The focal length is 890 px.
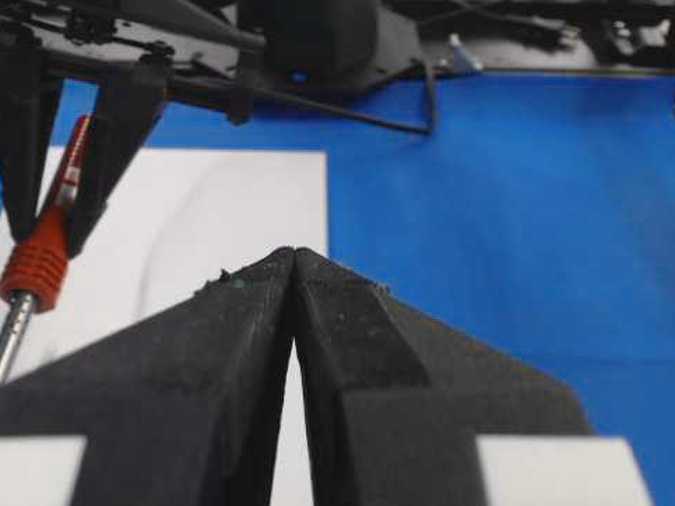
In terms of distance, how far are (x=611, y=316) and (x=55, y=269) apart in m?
0.32

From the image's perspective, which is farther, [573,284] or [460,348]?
[573,284]

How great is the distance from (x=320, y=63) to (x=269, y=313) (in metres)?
0.59

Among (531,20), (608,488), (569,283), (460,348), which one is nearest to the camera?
(608,488)

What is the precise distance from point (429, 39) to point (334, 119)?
15.9 cm

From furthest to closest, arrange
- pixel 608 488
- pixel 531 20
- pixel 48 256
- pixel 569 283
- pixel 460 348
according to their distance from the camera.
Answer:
1. pixel 531 20
2. pixel 569 283
3. pixel 48 256
4. pixel 460 348
5. pixel 608 488

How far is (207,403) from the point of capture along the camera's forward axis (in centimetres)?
6.0

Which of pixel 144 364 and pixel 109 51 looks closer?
pixel 144 364

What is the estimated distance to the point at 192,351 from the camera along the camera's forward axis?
0.236 ft

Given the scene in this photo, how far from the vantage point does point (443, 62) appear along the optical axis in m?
0.73

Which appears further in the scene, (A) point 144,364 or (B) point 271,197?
(B) point 271,197

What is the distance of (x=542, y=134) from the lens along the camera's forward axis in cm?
66.1

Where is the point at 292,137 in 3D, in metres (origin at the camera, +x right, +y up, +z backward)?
(-0.032, 0.082, -0.634)

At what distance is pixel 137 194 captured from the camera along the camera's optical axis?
0.56 metres

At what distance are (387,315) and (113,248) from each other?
45.7 cm

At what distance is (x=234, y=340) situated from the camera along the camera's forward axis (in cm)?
7.6

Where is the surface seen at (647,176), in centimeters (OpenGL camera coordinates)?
(21.3, 5.3, -62.6)

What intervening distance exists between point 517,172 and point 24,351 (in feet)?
1.14

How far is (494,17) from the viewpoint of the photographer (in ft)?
2.59

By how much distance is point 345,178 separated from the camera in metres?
0.60

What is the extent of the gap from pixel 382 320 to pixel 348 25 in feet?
1.96

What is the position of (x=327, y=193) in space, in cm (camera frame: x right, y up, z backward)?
(-0.6, 3.9, -58.1)

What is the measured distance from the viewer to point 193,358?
70mm
